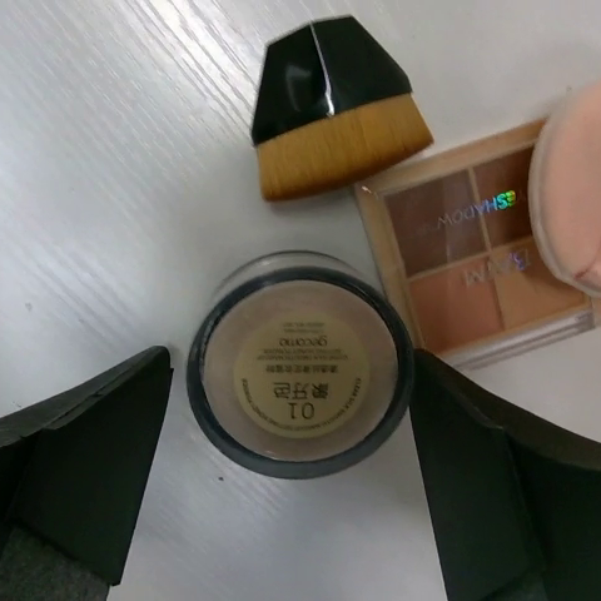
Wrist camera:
Input: Which side of the frame, left or right, would you cut away to lose the eyeshadow palette while keeping the round beige jar?
Output: right
Input: Which side of the eyeshadow palette do I put my fingers on to slide it farther from the gripper, left or right, in the camera view?
Output: left
